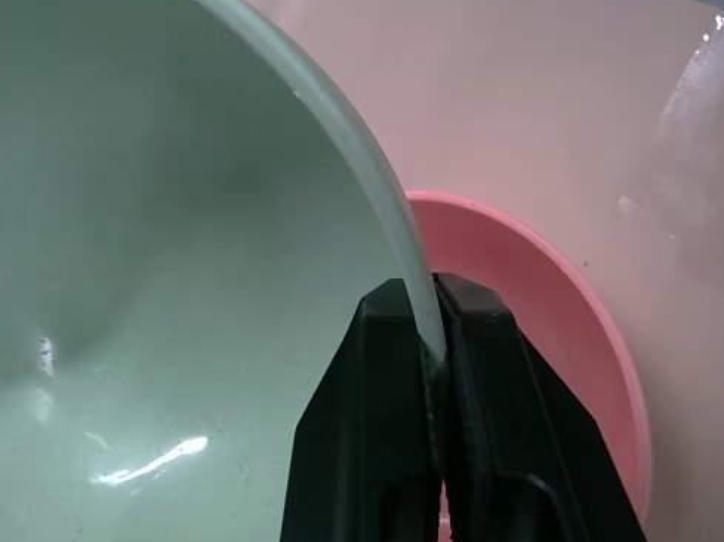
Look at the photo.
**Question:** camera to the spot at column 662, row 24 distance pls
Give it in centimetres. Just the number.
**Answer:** 19.5

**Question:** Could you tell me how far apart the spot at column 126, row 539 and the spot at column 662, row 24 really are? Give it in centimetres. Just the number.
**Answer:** 22.5

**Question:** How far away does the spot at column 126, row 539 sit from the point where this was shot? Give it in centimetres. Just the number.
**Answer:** 14.0

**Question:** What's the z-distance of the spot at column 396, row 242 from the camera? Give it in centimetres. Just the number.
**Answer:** 7.3

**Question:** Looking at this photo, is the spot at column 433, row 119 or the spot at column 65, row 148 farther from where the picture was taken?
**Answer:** spot at column 433, row 119

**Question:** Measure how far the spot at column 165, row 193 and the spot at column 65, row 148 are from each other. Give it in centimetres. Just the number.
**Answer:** 2.4

